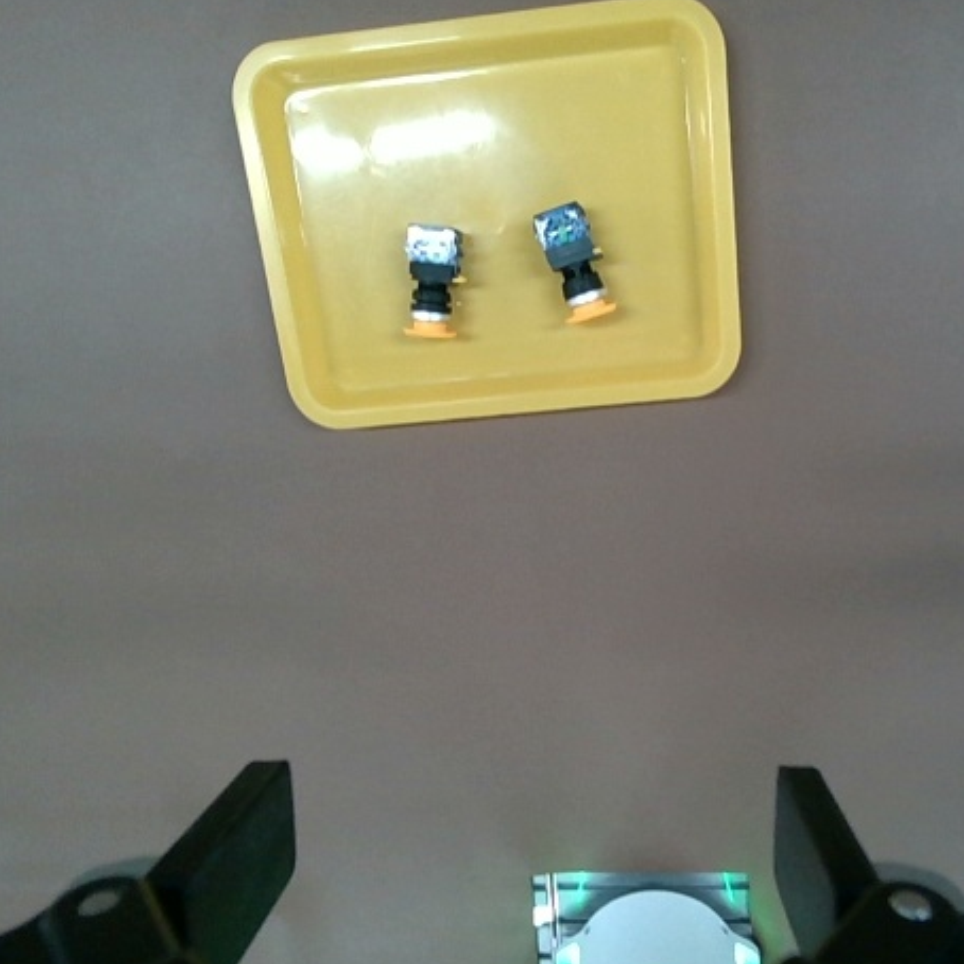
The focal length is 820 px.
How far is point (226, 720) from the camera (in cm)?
71.4
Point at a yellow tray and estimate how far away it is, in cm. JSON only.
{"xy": [472, 126], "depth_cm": 57.9}
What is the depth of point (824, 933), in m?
0.12
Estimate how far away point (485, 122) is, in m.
0.58
